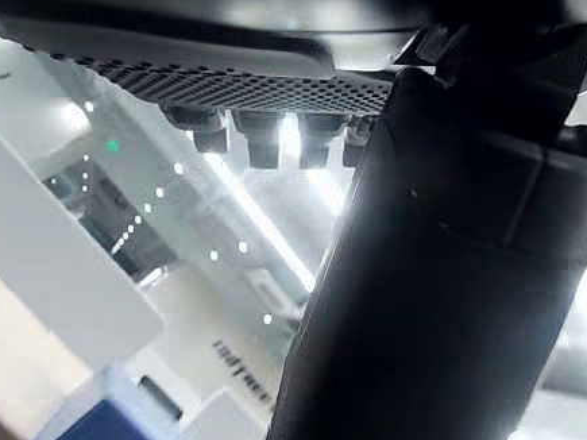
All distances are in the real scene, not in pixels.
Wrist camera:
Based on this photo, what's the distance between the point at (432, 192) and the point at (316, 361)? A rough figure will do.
Straight line: 0.03 metres.
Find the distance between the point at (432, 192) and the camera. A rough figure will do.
0.05 metres from the camera.
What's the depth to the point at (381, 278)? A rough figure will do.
0.05 metres from the camera.
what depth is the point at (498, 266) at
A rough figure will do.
0.05 metres, roughly.
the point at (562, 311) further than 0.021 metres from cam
Yes.
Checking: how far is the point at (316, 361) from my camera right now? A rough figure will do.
The point at (316, 361) sits about 0.06 metres away.
